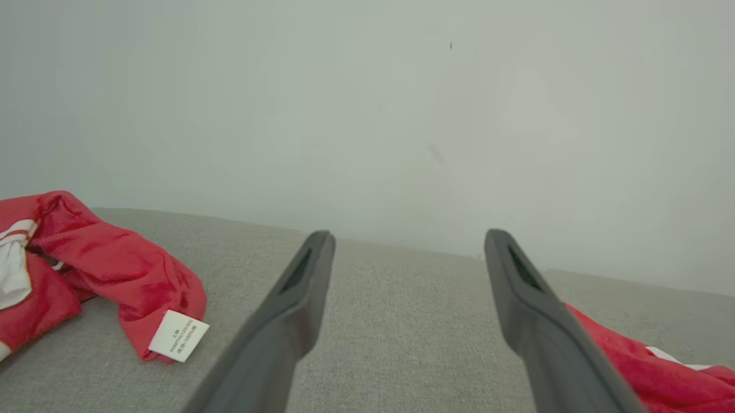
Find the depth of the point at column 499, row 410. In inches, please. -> About 9.7 inches
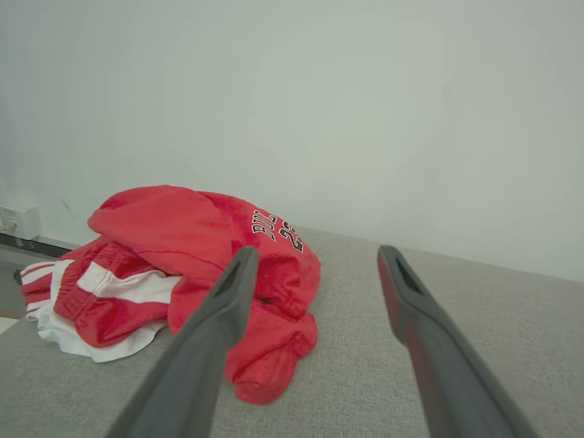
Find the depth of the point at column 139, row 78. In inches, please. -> About 24.4 inches
